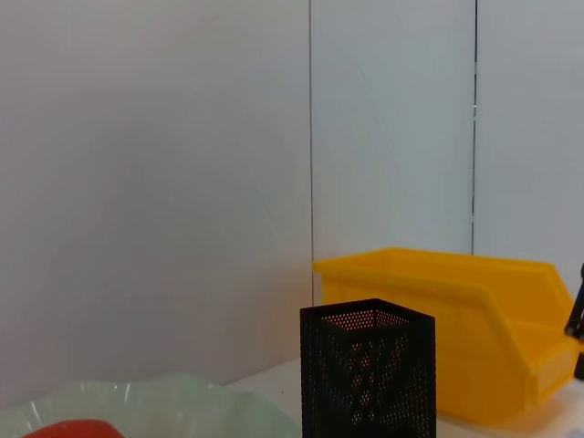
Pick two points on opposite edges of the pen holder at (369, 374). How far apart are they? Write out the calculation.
Real size ~ 9.7 cm
Edge pixels: (301, 368), (435, 368)
Size in pixels = 435 - 301 = 134 px
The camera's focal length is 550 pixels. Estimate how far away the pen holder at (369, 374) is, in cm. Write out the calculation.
Depth = focal length * real size / size in pixels = 550 * 9.7 / 134 = 39.8 cm
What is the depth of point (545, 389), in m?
0.441
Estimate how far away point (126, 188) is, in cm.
47.5
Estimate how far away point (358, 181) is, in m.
0.707
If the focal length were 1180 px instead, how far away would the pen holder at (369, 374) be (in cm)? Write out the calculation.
Depth = focal length * real size / size in pixels = 1180 * 9.7 / 134 = 85.4 cm
